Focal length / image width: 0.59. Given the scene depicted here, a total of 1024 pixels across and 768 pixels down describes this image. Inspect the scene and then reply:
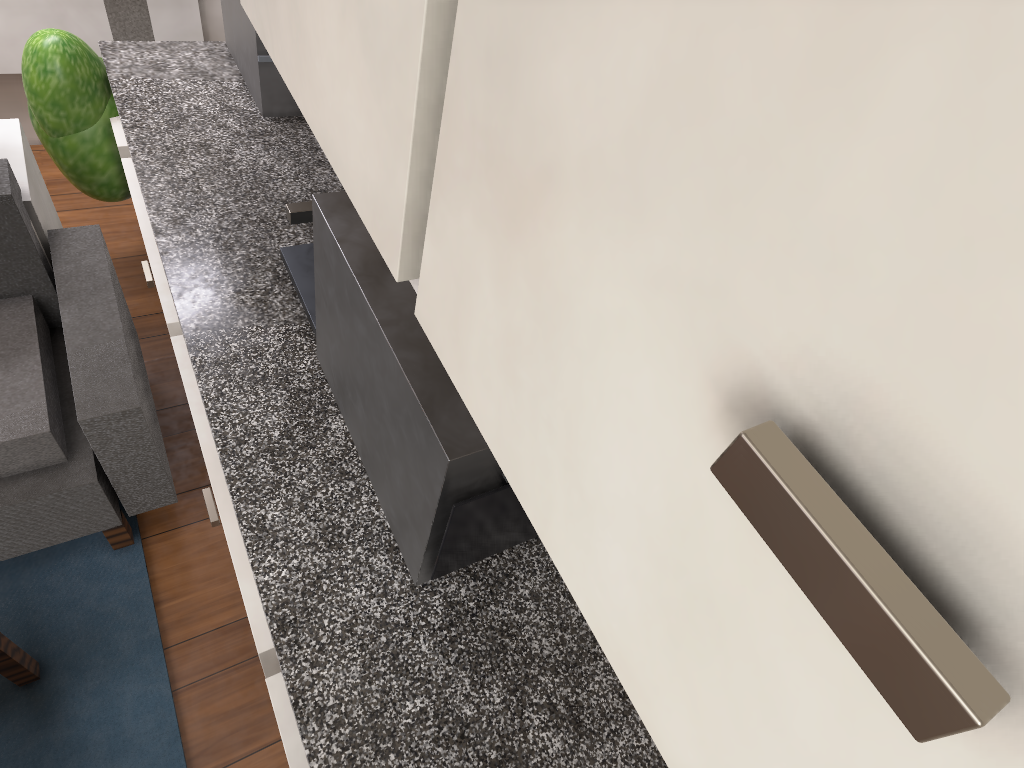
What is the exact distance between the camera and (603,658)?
4.154 ft

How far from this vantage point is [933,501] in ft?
0.76

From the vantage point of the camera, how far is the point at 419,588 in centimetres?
127.3

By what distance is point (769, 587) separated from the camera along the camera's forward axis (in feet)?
1.03

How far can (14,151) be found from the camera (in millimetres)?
1890

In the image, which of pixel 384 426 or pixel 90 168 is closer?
pixel 384 426

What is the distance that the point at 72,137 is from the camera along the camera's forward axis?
218.2 cm

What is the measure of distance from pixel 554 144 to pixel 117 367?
169.4cm

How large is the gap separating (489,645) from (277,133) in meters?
1.85

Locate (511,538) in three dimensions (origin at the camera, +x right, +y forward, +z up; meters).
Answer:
(-0.001, 1.220, -0.305)

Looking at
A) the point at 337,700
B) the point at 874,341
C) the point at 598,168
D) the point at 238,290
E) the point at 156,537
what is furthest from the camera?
the point at 156,537

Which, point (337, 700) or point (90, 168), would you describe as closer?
point (337, 700)

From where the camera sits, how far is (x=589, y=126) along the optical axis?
0.35 metres

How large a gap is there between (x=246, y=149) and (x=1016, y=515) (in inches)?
90.31

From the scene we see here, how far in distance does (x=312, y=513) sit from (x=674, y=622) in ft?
3.54

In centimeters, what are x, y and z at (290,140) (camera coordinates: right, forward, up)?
(-77.1, 215.4, 84.8)

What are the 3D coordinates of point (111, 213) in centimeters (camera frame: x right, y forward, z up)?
(-193.9, 299.4, 82.5)

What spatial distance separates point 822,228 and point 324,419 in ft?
4.49

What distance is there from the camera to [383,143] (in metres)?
0.62

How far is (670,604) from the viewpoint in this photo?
1.286ft

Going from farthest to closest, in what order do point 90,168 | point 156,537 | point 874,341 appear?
point 90,168
point 156,537
point 874,341

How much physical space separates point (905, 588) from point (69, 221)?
11.739 ft
